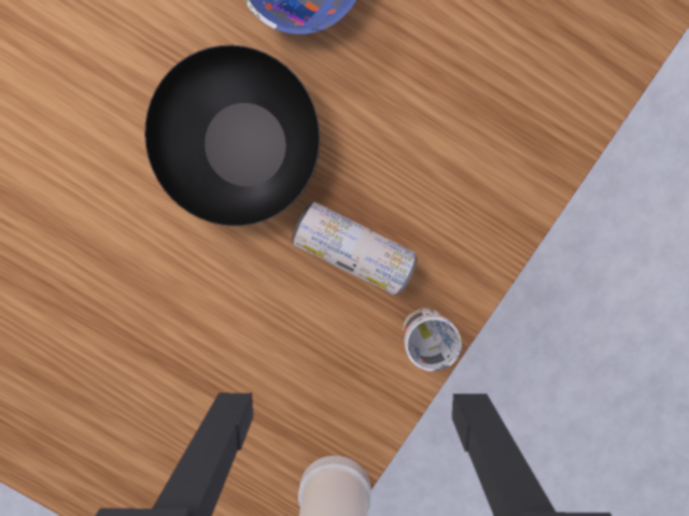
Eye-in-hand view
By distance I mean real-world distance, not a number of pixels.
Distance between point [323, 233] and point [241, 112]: 17 centimetres
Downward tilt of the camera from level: 83°
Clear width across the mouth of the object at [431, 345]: 5 centimetres
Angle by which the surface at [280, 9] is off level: 45°
